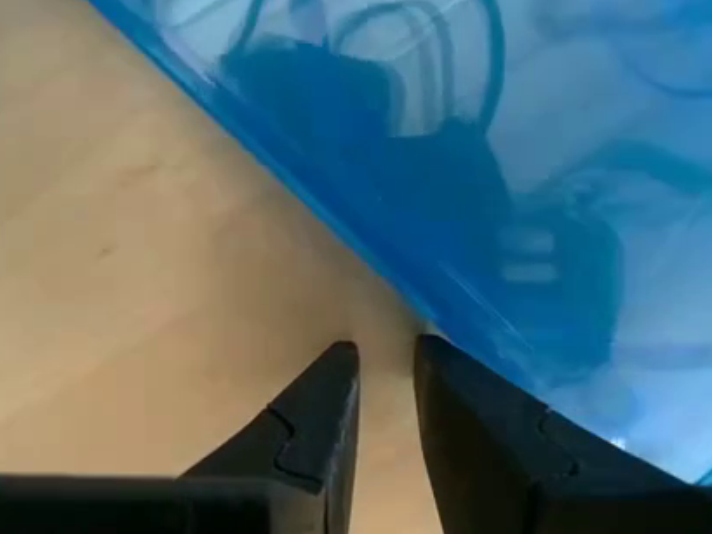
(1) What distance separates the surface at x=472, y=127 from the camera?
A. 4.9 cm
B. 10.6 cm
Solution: B
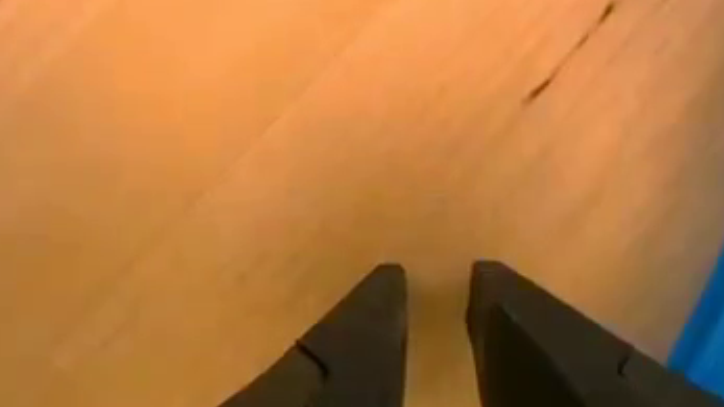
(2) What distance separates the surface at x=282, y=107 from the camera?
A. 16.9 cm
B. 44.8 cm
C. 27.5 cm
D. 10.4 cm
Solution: D
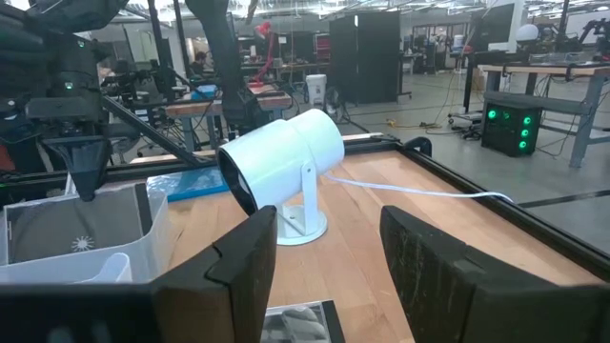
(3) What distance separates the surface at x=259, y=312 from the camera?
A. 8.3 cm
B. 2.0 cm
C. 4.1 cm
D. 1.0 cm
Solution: A
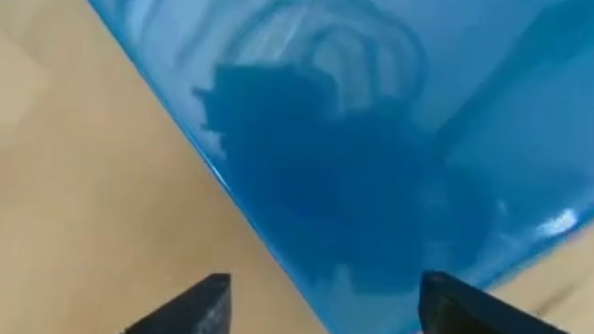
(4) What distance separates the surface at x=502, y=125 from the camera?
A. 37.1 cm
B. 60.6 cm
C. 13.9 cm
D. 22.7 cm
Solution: C
